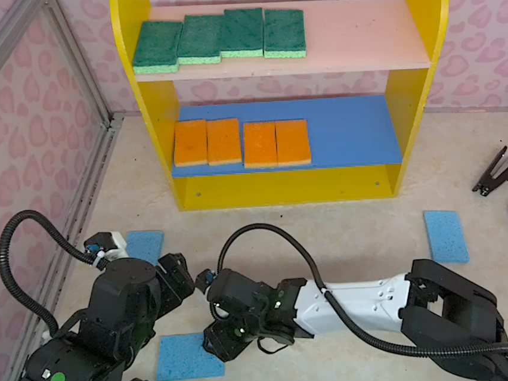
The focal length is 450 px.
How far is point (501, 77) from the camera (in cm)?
119.2
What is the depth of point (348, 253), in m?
0.972
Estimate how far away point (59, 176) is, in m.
1.062
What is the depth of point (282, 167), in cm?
93.3
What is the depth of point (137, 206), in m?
1.052
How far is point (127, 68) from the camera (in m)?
0.710
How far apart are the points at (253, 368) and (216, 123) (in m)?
0.500
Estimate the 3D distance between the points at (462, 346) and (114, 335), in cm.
38.2
